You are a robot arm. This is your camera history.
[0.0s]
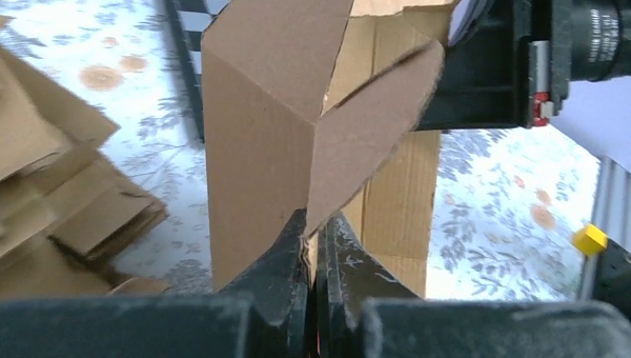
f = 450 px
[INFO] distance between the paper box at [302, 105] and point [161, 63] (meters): 0.40
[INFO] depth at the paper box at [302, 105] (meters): 0.13
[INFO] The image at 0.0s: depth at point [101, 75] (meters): 0.44
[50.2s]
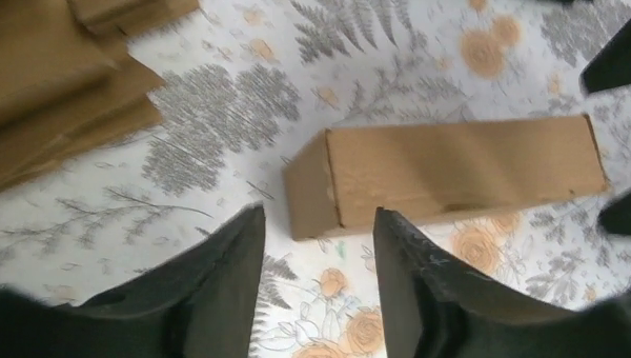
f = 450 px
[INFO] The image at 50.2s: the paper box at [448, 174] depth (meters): 0.24
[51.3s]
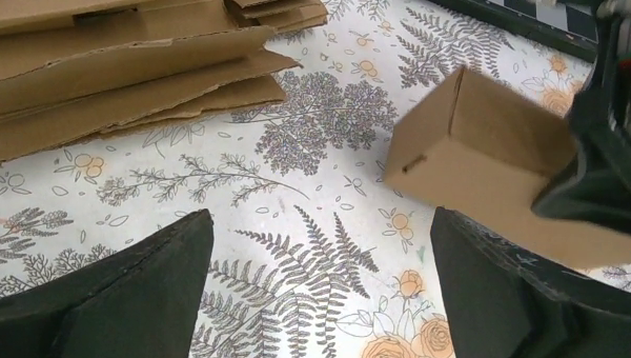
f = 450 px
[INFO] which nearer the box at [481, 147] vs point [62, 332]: point [62, 332]
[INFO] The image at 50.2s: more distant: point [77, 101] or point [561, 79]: point [561, 79]
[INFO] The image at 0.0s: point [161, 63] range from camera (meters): 0.48
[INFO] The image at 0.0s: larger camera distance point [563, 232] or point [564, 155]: point [564, 155]
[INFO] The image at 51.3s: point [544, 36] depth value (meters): 0.43
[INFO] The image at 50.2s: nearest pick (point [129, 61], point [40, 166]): point [40, 166]
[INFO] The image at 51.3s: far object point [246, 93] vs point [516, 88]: point [516, 88]
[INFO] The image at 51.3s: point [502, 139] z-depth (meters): 0.25
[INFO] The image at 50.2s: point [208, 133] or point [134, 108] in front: point [134, 108]
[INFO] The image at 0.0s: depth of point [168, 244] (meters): 0.36
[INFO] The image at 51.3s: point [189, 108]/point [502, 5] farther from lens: point [502, 5]
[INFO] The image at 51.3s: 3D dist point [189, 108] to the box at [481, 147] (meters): 0.17
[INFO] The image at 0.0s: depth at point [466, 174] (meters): 0.56
